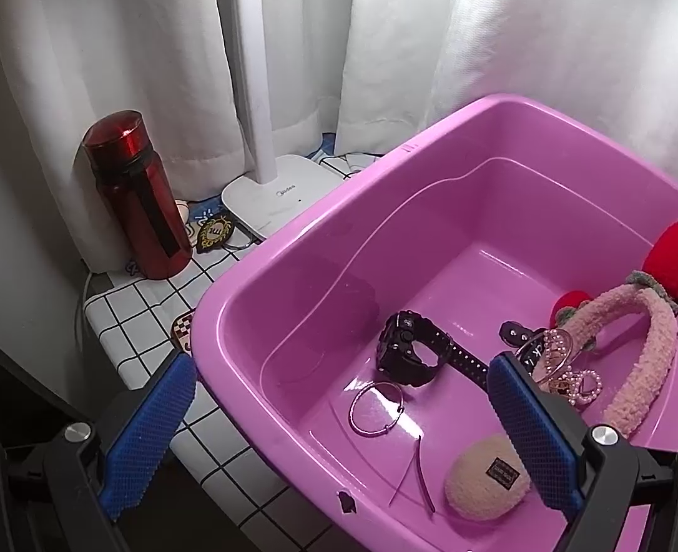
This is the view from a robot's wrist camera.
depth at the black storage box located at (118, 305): Not in frame.
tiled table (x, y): (135, 311)
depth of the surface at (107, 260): 0.39 m.
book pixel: Not in this picture.
